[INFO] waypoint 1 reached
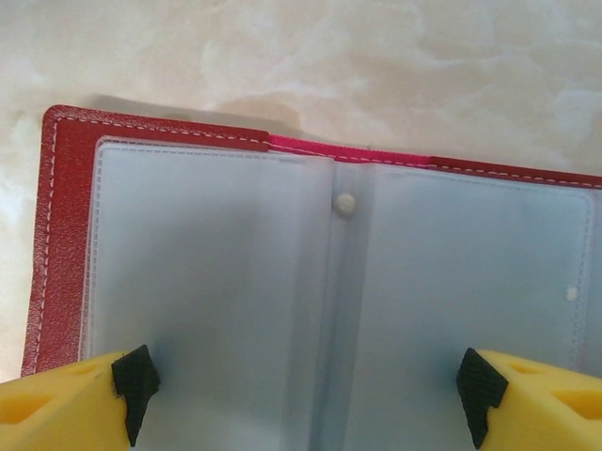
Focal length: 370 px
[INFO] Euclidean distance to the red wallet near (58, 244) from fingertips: 7.4 centimetres
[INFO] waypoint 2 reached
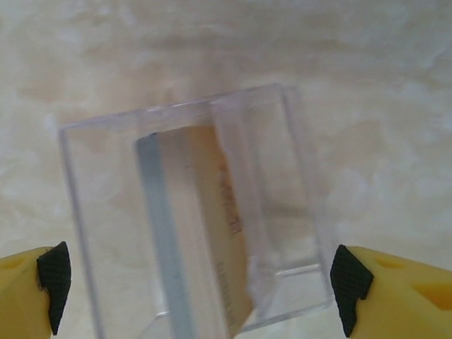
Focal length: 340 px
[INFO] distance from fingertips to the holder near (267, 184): 11.3 centimetres
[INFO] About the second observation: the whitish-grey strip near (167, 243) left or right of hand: Left
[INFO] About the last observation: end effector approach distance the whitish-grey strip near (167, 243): 3.4 centimetres
